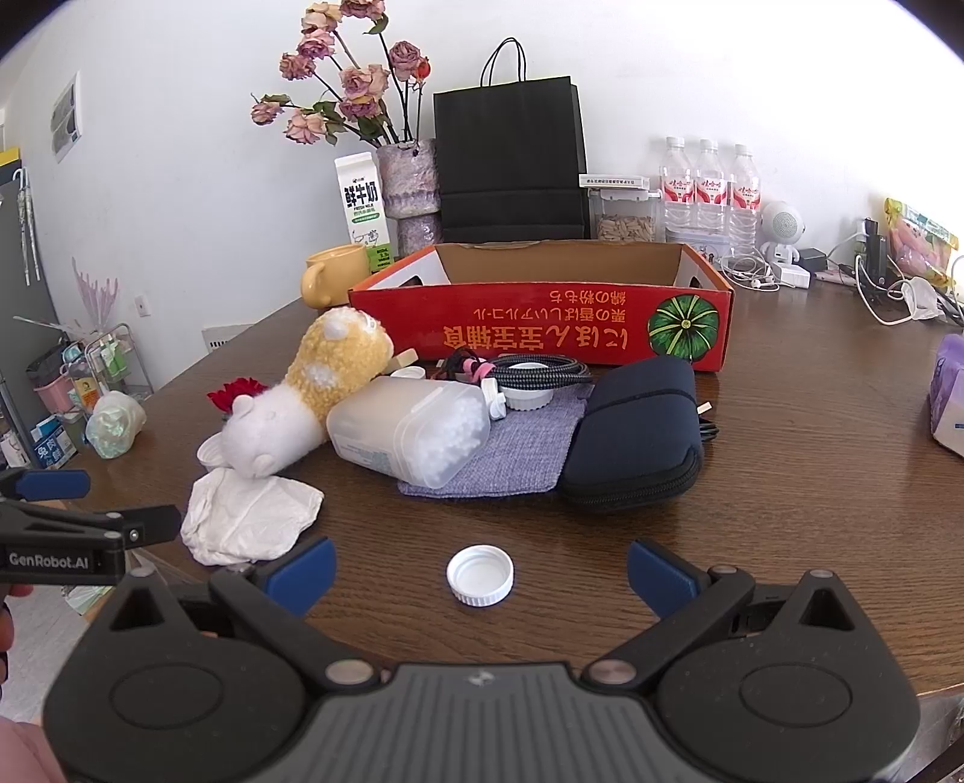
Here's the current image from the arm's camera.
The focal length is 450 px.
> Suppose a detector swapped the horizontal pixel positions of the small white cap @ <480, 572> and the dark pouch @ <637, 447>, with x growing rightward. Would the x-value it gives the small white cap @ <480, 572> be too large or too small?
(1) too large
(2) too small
(1)
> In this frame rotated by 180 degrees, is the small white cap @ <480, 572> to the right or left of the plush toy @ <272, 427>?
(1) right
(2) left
(2)
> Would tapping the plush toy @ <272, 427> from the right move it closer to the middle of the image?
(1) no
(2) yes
(1)
